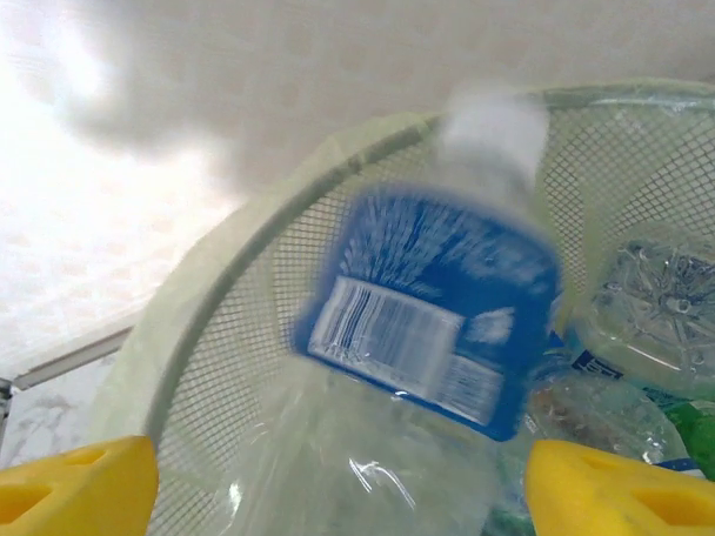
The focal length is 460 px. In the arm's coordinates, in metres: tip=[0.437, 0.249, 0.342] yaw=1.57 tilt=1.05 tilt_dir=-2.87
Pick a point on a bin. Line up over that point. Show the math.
Bin: at (198, 310)
Going straight down, the gripper lands at: (478, 522)
Offset right in the picture ≈ -0.081 m
Offset up in the picture ≈ 0.070 m
Picture right, in the arm's axes = (cos(yaw), sin(yaw)) = (cos(1.57), sin(1.57)) = (0.001, 1.000)
Picture up, in the arm's axes = (-sin(yaw), cos(yaw)) = (-1.000, 0.001)
Move = offset right * picture right + offset up * picture up = -0.081 * (0.001, 1.000) + 0.070 * (-1.000, 0.001) = (-0.070, -0.081) m
Goal = tip + move = (0.437, 0.249) + (-0.070, -0.081) = (0.367, 0.168) m
Distance to move = sqrt((-0.070)^2 + (-0.081)^2) = 0.107 m
Lined up before the move (within 0.02 m)? 0.107 >= 0.02, so no
